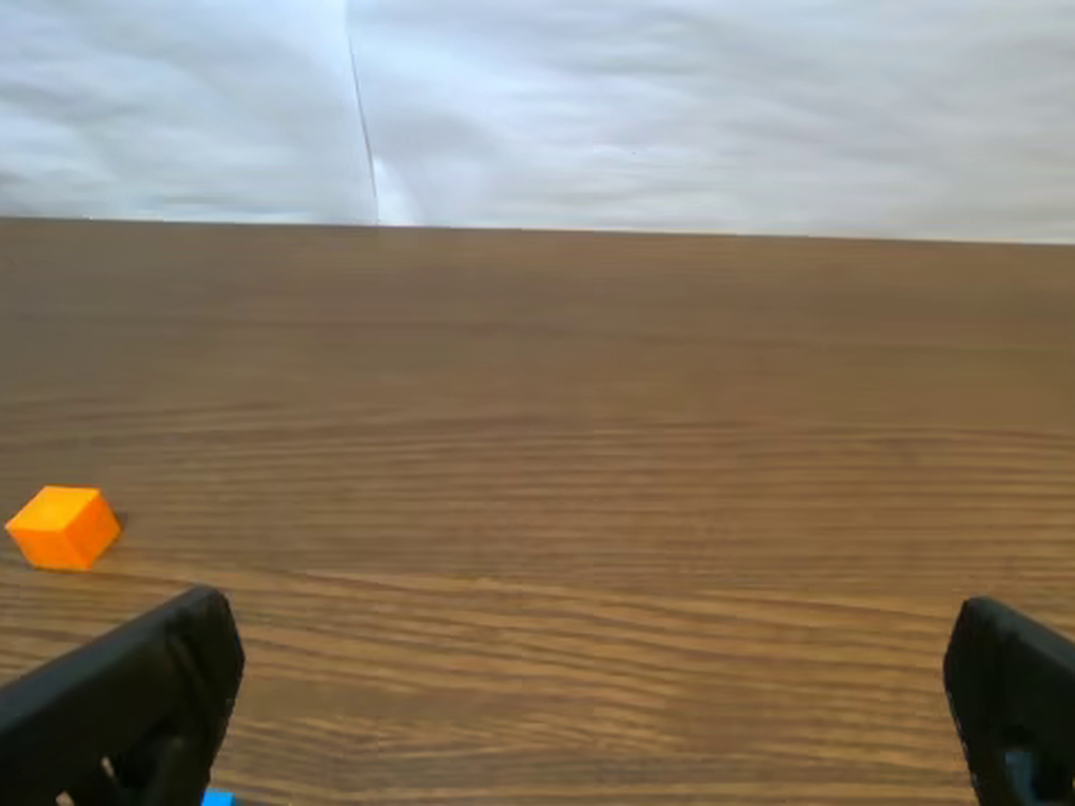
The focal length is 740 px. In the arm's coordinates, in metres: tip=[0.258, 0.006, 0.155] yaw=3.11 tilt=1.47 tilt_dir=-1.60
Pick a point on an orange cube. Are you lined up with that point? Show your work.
Orange cube: at (63, 525)
Going straight down, the gripper lands: below the picture
Error right in the picture ~ -0.234 m
Error up in the picture ~ 0.165 m
Picture right, in the arm's axes = (cos(yaw), sin(yaw)) = (cos(3.11), sin(3.11)) = (-1.000, 0.032)
Picture up, in the arm's axes = (-sin(yaw), cos(yaw)) = (-0.032, -1.000)
Move = error right * picture right + error up * picture up = -0.234 * (-1.000, 0.032) + 0.165 * (-0.032, -1.000) = (0.229, -0.172) m
New position = tip + move = (0.258, 0.006) + (0.229, -0.172) = (0.487, -0.166) m
Distance to move = sqrt(0.229**2 + (-0.172)**2) = 0.286 m
Lined up (within 0.02 m)? 0.286 >= 0.02, so no
